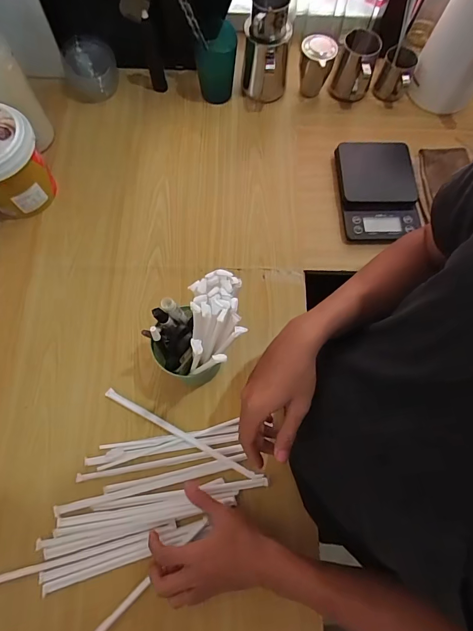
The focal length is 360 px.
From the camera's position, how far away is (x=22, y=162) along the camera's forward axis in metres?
0.531

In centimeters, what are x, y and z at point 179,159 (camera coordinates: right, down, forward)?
(-10.4, -28.7, 67.1)

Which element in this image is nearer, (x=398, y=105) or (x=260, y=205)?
(x=260, y=205)

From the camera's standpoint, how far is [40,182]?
58.6 cm

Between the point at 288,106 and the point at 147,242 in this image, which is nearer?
the point at 147,242

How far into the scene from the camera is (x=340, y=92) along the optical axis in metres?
0.705

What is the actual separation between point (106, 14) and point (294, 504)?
2.855 feet

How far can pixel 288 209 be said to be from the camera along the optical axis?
0.638 m

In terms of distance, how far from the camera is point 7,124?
523 millimetres

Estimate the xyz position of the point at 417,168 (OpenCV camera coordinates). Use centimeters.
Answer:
(32.4, -26.3, 65.2)

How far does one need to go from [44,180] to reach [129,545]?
559 millimetres

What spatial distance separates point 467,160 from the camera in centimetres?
64.6

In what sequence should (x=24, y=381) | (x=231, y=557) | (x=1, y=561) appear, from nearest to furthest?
(x=231, y=557) → (x=1, y=561) → (x=24, y=381)

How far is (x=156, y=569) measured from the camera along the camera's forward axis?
0.433 metres

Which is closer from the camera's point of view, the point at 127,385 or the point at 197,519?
the point at 197,519

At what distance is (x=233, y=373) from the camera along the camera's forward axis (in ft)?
1.807

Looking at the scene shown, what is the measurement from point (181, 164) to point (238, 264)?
23.1 cm

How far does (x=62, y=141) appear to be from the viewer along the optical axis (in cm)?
68.1

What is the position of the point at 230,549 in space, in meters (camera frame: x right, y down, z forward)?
(-0.006, 0.260, 0.407)

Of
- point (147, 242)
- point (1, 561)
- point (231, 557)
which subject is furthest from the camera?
point (147, 242)

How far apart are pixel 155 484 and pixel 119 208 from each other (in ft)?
1.505

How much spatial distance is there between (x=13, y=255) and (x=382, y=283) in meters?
0.566

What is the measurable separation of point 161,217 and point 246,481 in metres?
0.444
